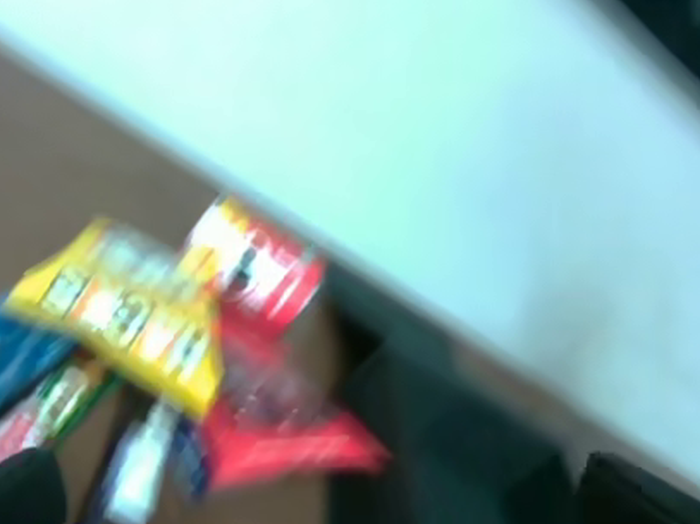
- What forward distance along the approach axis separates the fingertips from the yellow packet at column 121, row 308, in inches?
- 7.7 inches or so.
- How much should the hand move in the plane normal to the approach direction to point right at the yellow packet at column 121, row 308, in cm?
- Move 10.6 centimeters to the left and 7.4 centimeters down.
